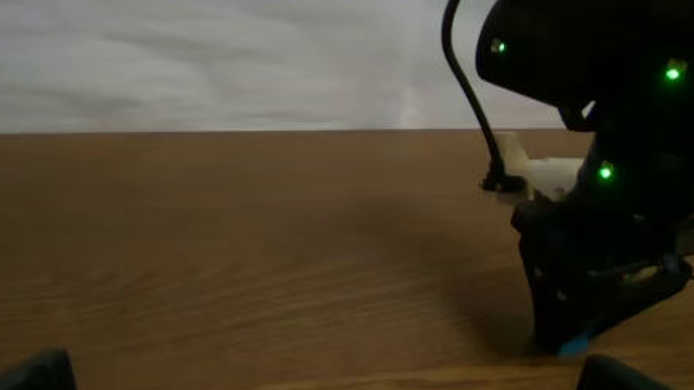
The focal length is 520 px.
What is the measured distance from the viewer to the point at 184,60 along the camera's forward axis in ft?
1.852

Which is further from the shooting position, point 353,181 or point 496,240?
point 353,181

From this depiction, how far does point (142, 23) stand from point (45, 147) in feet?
0.551

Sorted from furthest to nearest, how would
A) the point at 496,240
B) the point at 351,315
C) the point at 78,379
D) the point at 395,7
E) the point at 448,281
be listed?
the point at 395,7, the point at 496,240, the point at 448,281, the point at 351,315, the point at 78,379

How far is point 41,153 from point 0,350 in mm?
277

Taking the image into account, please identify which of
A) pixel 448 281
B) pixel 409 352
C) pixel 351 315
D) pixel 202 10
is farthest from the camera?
pixel 202 10

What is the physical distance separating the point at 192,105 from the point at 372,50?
220 mm

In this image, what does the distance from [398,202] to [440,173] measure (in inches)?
3.50

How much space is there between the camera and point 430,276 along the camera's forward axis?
0.422 meters

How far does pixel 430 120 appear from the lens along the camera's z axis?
0.685 metres

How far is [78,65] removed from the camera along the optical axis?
535 millimetres

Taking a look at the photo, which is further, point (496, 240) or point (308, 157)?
point (308, 157)

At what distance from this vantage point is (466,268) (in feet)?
1.439

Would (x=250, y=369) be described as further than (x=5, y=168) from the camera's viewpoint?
No

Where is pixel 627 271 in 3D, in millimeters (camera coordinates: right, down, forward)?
(147, 40, 281)

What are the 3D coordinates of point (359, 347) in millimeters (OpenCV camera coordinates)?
(8, 101, 348)

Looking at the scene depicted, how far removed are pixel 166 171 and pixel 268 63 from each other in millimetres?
172

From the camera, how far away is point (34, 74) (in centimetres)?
52.8

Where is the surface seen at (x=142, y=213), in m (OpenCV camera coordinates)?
(-0.182, 0.016, 0.455)

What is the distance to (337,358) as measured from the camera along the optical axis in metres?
0.337

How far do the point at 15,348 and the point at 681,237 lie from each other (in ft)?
1.264

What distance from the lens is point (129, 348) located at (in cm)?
32.3

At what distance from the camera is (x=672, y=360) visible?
36.9cm
